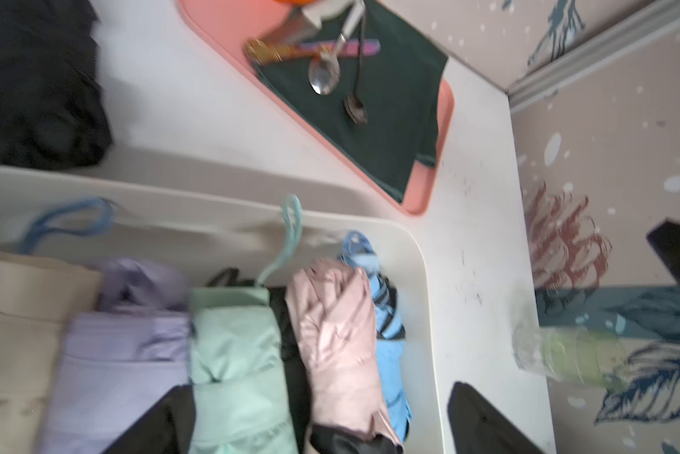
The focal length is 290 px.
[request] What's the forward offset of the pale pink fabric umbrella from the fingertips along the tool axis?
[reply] 93 millimetres in the pointing direction.
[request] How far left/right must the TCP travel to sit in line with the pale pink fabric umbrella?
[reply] Looks like 4 millimetres right.
